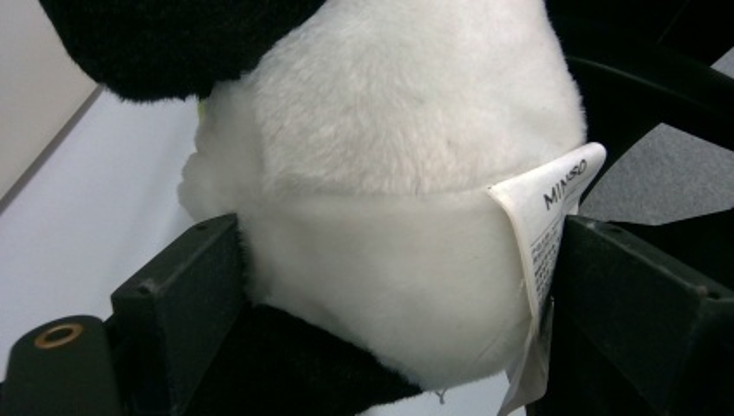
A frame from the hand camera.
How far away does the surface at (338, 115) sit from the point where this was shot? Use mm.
Approx. 86 mm
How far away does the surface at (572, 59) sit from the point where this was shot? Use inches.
Approx. 13.5 in
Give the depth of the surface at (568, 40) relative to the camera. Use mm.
Approx. 351 mm
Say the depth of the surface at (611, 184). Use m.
Approx. 1.175 m
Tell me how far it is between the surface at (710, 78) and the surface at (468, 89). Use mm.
Approx. 408 mm
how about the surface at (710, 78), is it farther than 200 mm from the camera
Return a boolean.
True
